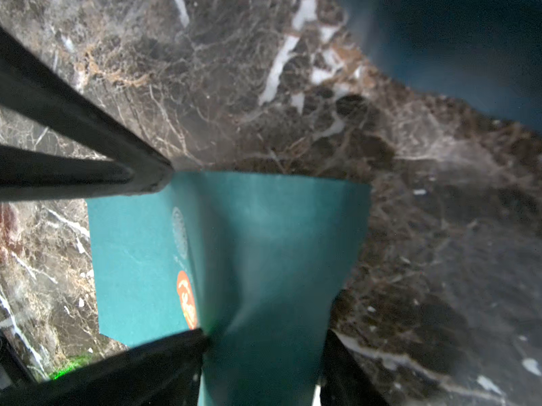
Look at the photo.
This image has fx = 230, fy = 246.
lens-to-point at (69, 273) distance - 17 cm
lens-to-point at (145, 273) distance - 13 cm
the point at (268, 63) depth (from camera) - 10 cm
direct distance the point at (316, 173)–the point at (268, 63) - 5 cm
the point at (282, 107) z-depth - 10 cm
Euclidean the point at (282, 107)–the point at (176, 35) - 7 cm
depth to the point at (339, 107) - 9 cm
